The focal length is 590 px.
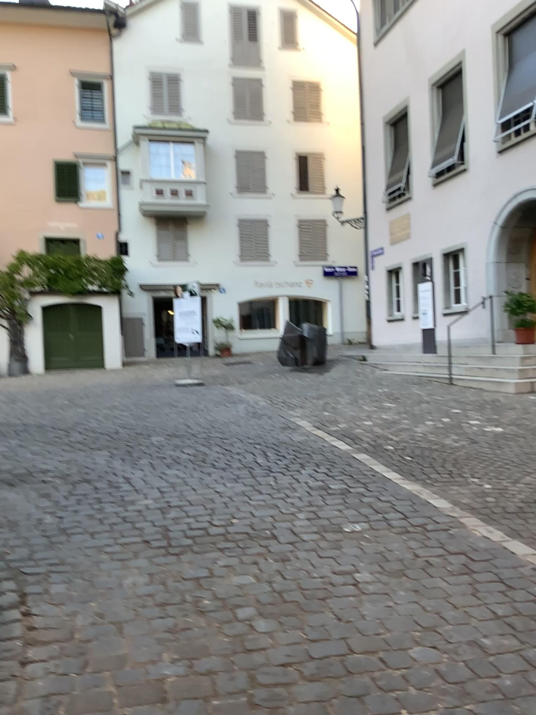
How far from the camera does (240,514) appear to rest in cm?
407

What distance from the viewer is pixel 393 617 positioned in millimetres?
2643

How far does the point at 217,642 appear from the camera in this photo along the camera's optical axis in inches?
95.8

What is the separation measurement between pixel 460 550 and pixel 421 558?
0.29 metres

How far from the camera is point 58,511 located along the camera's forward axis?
13.7 feet

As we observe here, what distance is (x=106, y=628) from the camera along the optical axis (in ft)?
8.32

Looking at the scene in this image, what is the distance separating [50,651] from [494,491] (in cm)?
340

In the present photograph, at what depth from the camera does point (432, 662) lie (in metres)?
2.30

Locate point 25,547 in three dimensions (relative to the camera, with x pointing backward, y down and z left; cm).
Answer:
(-350, 117, 143)

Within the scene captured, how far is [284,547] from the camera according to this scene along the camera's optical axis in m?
3.47

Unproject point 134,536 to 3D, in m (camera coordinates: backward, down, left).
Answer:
(-3.66, 1.15, 0.82)

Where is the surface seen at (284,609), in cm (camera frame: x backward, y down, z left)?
(-271, 119, -8)

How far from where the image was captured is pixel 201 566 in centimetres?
319

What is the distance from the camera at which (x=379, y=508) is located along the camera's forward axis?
165 inches
